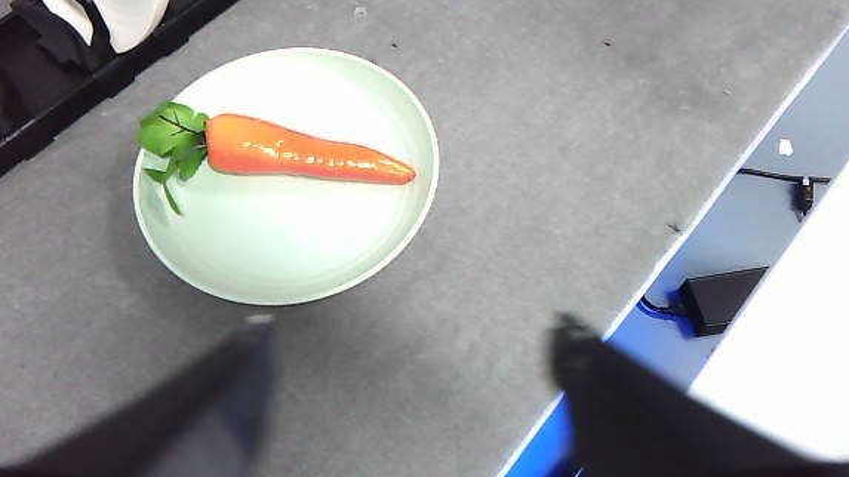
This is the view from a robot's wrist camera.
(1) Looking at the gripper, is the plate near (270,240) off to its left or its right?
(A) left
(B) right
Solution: A
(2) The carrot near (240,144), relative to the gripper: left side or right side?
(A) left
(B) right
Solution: A
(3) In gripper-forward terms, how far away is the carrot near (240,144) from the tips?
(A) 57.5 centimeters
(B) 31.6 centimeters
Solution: B
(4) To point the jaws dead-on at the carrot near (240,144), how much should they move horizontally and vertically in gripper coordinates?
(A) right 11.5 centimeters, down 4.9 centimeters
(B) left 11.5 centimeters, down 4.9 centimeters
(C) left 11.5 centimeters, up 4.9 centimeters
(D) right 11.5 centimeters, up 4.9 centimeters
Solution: B
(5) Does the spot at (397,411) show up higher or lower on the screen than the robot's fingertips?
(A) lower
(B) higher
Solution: A
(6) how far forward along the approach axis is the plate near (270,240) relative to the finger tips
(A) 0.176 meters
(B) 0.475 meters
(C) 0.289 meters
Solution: C
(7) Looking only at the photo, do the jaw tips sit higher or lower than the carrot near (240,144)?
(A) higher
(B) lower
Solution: B
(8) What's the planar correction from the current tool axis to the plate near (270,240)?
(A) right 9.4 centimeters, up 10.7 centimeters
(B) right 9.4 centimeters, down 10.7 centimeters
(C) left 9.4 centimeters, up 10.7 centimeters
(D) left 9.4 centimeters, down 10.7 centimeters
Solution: D
